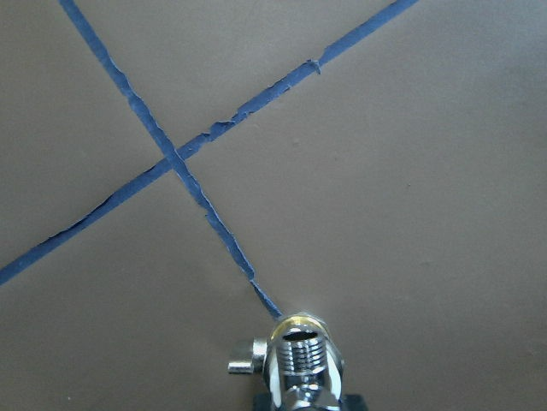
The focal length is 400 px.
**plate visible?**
No.

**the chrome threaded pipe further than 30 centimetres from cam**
No.

